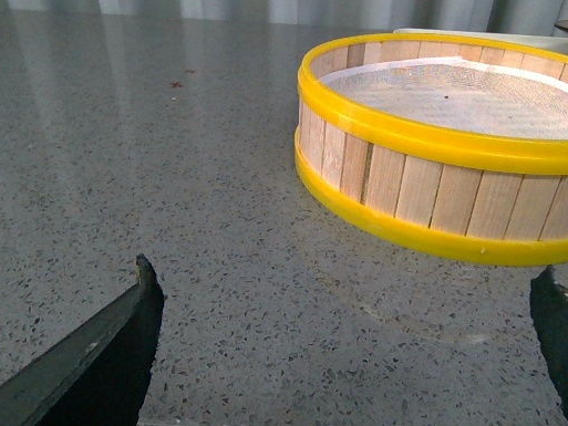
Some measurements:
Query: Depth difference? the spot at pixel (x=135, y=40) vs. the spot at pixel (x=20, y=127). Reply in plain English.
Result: The depth of the spot at pixel (x=135, y=40) minus the depth of the spot at pixel (x=20, y=127) comes out to 25.6 cm.
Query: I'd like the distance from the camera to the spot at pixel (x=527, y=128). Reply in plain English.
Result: The z-distance from the camera to the spot at pixel (x=527, y=128) is 29.7 cm.
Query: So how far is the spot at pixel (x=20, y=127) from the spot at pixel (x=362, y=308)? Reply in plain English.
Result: As the crow flies, the spot at pixel (x=20, y=127) to the spot at pixel (x=362, y=308) is 30.0 cm.
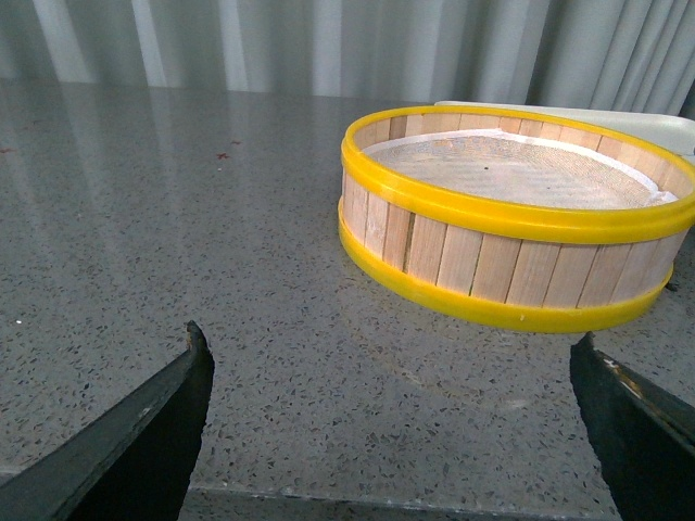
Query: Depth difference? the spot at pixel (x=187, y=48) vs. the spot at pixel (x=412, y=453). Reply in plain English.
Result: The depth of the spot at pixel (x=187, y=48) minus the depth of the spot at pixel (x=412, y=453) comes out to 54.6 cm.
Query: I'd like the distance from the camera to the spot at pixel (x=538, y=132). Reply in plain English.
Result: The z-distance from the camera to the spot at pixel (x=538, y=132) is 36.7 cm.
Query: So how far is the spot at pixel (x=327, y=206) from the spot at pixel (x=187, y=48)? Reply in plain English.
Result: As the crow flies, the spot at pixel (x=327, y=206) to the spot at pixel (x=187, y=48) is 54.2 cm.
